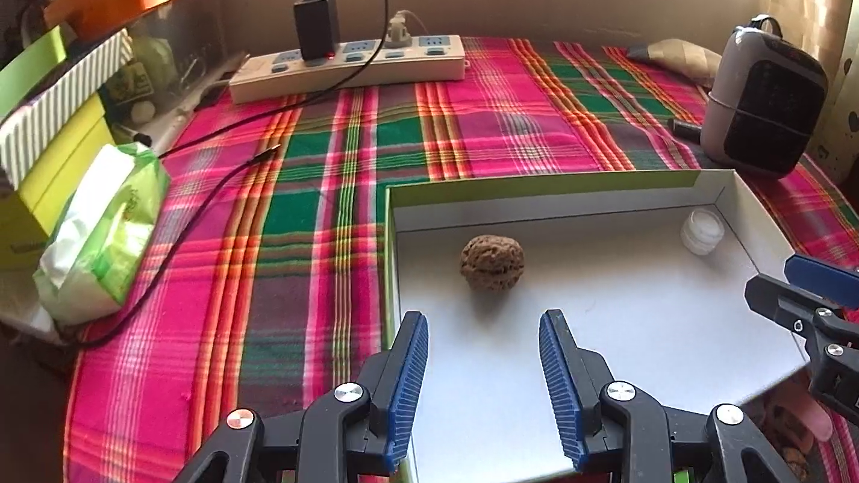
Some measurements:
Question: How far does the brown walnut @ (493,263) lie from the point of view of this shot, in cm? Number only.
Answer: 17.1

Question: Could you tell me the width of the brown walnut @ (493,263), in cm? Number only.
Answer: 3.1

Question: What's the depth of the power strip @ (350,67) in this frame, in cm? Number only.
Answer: 32.4

